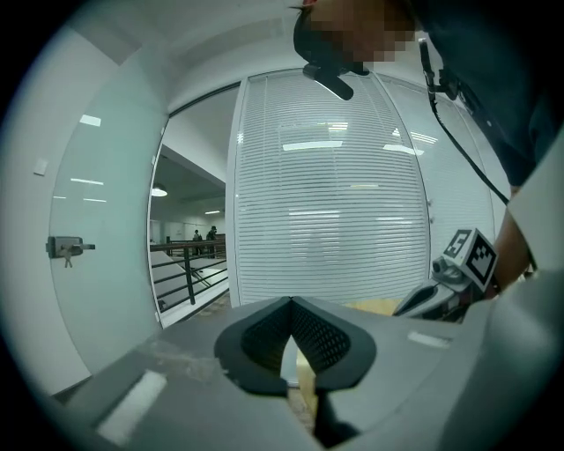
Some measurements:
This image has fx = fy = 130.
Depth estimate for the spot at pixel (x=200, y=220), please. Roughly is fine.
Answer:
~3.32 metres
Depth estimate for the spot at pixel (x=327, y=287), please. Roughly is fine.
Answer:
~0.60 metres
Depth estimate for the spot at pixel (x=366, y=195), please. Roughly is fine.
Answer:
~0.59 metres
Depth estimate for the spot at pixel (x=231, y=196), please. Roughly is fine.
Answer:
~0.66 metres
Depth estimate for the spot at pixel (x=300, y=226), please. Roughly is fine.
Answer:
~0.63 metres
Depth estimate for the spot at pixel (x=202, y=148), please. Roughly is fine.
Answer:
~1.68 metres
